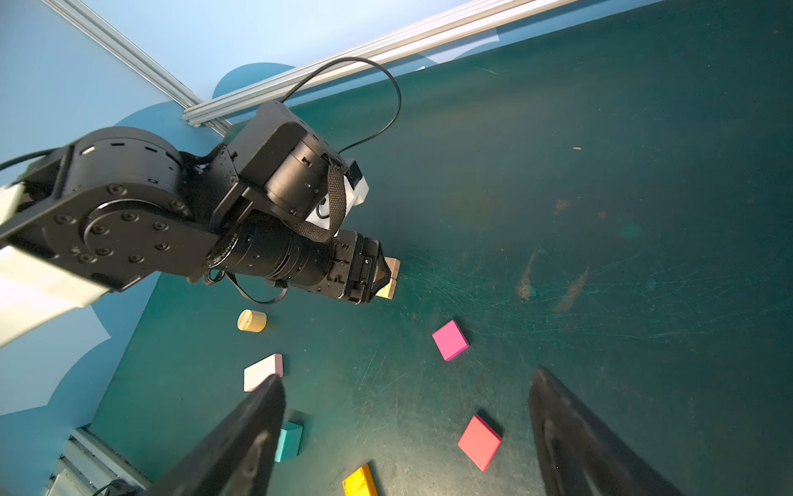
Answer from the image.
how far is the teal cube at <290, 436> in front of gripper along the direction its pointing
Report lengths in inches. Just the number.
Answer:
5.5
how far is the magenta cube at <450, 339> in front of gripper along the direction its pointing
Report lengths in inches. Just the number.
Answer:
6.5
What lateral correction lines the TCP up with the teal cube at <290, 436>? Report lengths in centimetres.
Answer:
left: 13.3
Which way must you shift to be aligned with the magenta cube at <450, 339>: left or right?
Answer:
right
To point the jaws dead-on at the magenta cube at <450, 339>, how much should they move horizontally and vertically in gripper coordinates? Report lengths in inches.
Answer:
right: 2.4; down: 6.2
